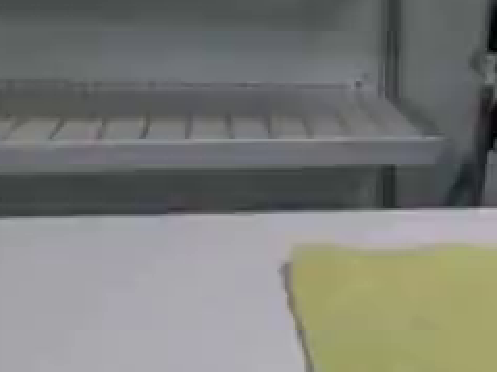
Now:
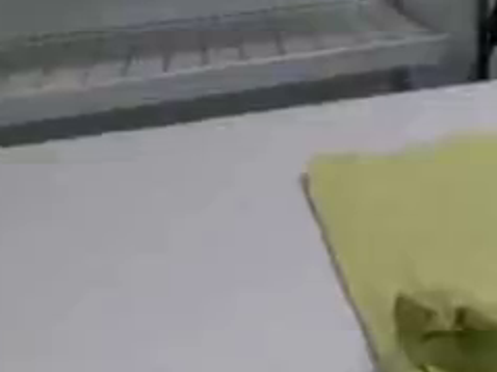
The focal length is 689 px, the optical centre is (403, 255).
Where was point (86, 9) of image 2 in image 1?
[72, 60]
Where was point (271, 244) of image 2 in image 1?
out of view
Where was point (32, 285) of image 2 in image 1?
out of view
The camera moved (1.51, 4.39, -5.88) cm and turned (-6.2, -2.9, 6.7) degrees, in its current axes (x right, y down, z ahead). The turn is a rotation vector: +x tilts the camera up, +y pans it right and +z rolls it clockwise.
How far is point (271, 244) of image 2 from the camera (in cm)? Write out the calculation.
Same point in image 1: out of view, so can't triangulate
Depth by eye ≈ 36.9 cm
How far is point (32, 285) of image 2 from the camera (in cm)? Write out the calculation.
Same point in image 1: out of view, so can't triangulate
Depth by eye ≈ 34.7 cm
